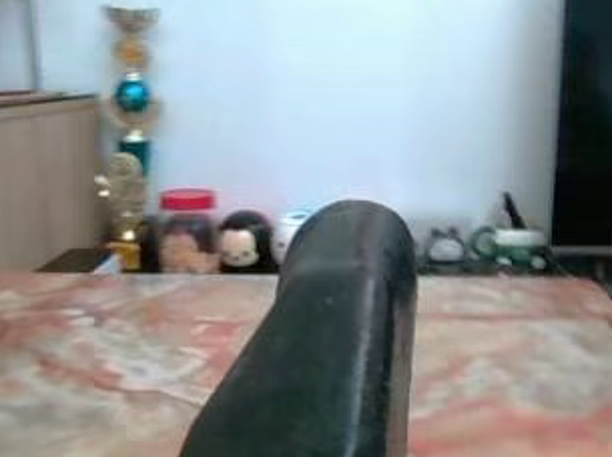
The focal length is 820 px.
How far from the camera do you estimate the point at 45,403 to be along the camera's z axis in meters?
0.600

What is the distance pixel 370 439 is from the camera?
60 millimetres

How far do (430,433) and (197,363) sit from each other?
0.220 metres

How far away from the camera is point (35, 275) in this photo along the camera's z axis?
960 millimetres

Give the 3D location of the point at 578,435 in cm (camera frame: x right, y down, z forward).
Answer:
(18.0, 13.8, 51.4)

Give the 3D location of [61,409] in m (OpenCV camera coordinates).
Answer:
(-0.168, 0.127, 0.587)

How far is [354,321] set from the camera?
0.231ft

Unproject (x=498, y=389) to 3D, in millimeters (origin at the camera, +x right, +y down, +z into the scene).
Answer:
(145, 122, 594)

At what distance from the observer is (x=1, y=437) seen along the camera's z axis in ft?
1.798

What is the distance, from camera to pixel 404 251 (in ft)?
0.304

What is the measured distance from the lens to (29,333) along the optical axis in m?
0.762

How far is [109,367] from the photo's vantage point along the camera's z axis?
0.664m

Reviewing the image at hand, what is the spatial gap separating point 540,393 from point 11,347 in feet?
1.458

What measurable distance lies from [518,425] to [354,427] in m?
0.505

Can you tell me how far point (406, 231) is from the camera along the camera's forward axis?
0.326 feet
